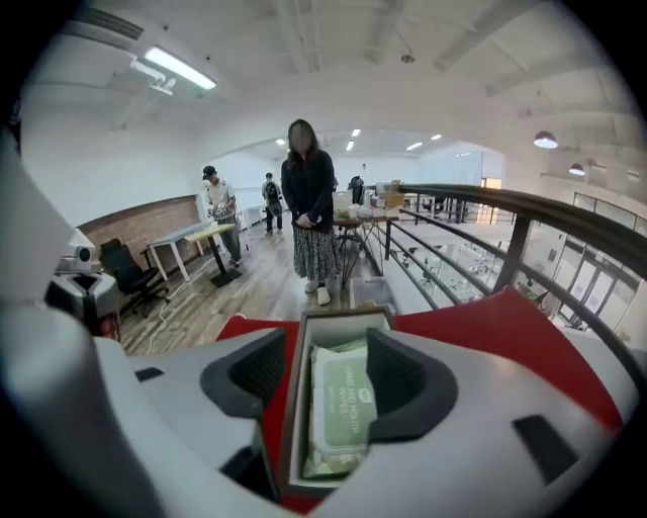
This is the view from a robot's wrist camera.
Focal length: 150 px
Judging from the image, how far is the open container at (344, 329) from the standing person at (311, 203)?
1. 0.56 metres 2. 1.12 metres
Answer:
2
whether the open container at (344, 329) is farther from the viewer than the standing person at (311, 203)
1. No 2. Yes
Answer:
1
How far back from the lens is pixel (271, 127)?
1. 0.65 metres 2. 0.34 metres 3. 2.40 metres 4. 1.25 metres
Answer:
3
how far away is pixel (347, 247) from pixel (271, 127)
1. 2.78 metres 2. 1.78 metres
Answer:
1
How far off is pixel (286, 193) from whoever took this picture?
1. 2.96 metres 2. 1.88 metres 3. 1.19 metres
Answer:
3
How far from the camera would you say pixel (249, 246) is?
1. 3.30 metres 2. 5.35 metres
Answer:
1
How far does the camera sit from pixel (332, 205)?
1. 0.73 metres 2. 0.44 metres 3. 1.22 metres
Answer:
3
